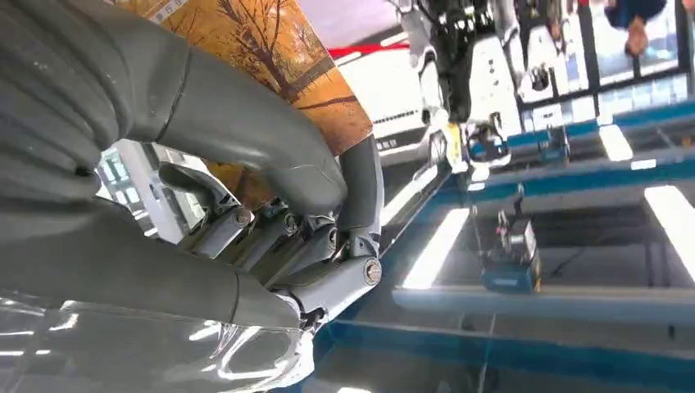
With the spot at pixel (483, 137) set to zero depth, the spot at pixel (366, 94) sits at 19.1ft.
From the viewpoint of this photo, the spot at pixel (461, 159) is 6.4ft away.
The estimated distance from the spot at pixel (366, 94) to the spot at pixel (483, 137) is 20.2ft.
